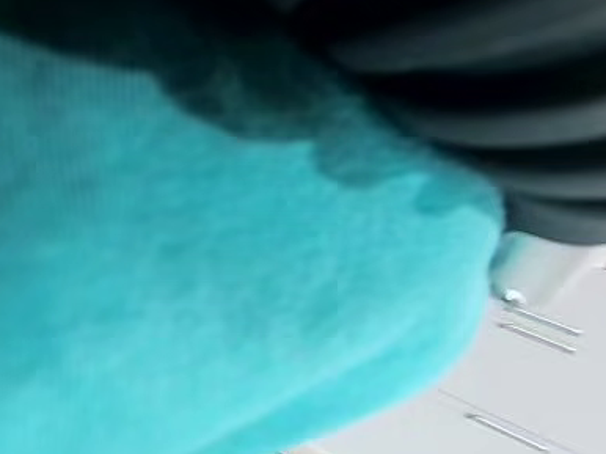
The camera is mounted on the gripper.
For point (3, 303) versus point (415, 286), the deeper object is point (415, 286).
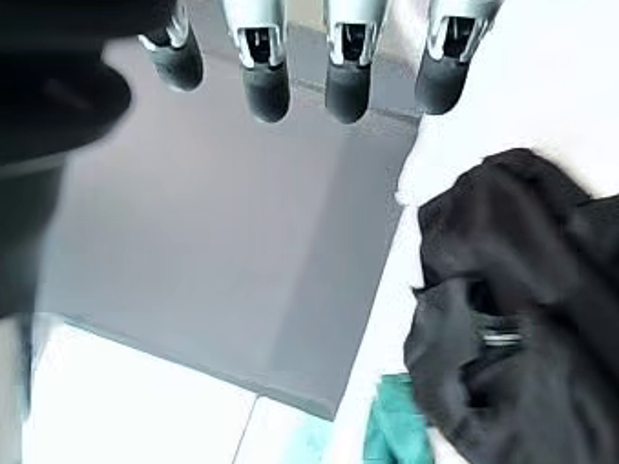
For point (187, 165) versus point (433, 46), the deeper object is point (187, 165).
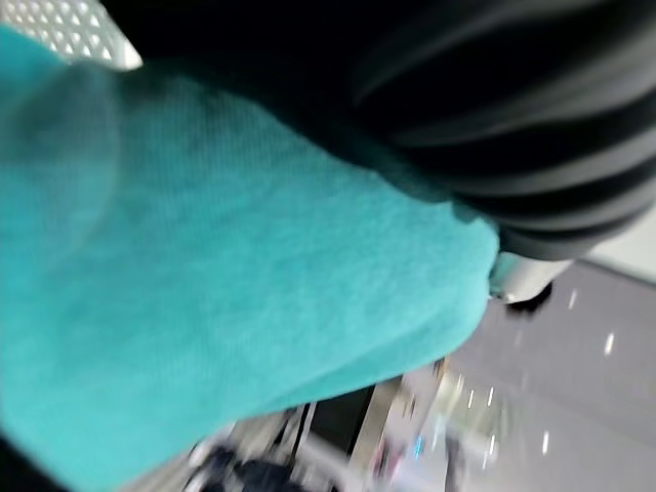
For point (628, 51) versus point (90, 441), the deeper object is point (90, 441).
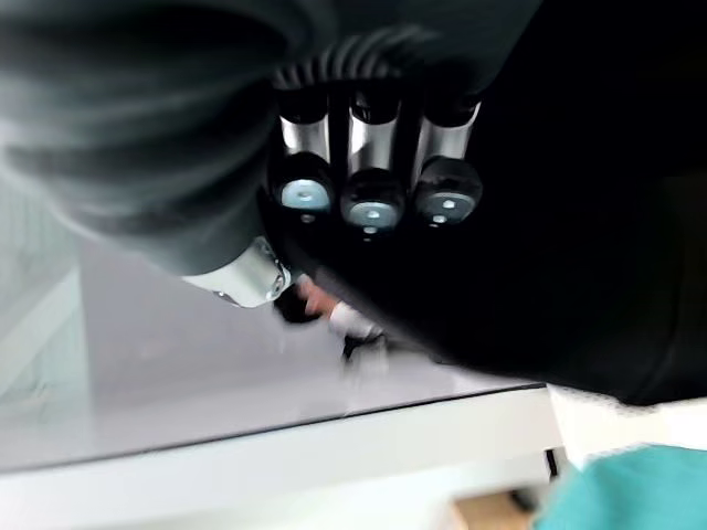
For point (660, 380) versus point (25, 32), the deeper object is point (660, 380).
